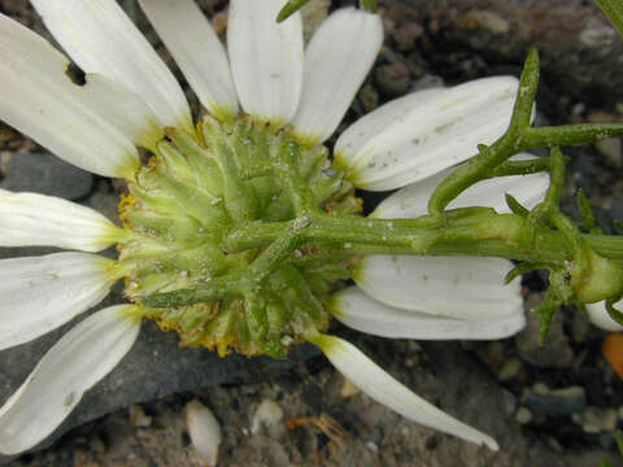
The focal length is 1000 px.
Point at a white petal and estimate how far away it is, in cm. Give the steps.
Position in the image: (417, 321)
Opposite edges: (329, 308), (518, 331)
Span in pixels = √((518 − 329)² + (331 − 308)²) = 190 px
Real span ≈ 1.2 cm
Distance = focal length × real span ÷ span in pixels = 1000 × 1.2 ÷ 190 = 6.3 cm
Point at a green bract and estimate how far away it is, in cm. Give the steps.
Position in the image: (216, 210)
Opposite edges: (205, 117), (262, 350)
Span in pixels = √((262 − 205)² + (350 − 117)²) = 240 px
Real span ≈ 1.5 cm
Distance = focal length × real span ÷ span in pixels = 1000 × 1.5 ÷ 240 = 6.2 cm
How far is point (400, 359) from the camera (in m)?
0.071
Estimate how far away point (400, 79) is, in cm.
7.2
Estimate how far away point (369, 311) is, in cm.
6.4
